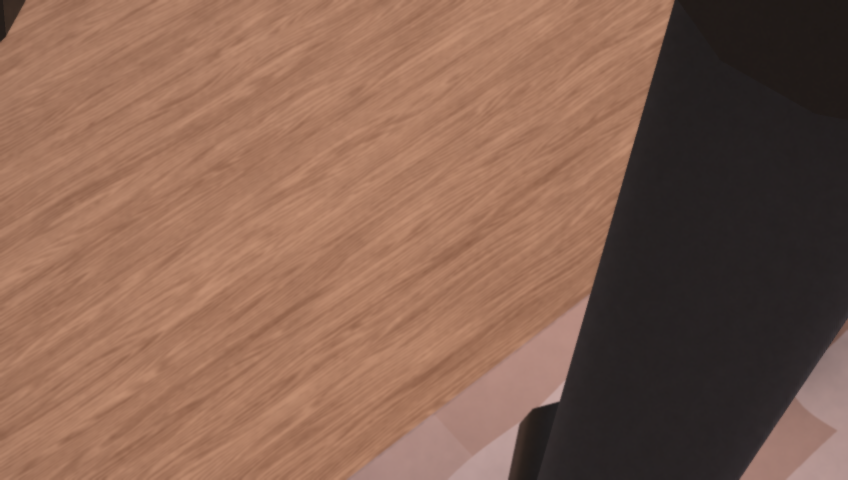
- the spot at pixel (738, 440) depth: 0.371 m
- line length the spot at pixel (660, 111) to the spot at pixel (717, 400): 0.102 m
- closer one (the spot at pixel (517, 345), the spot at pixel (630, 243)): The spot at pixel (630, 243)
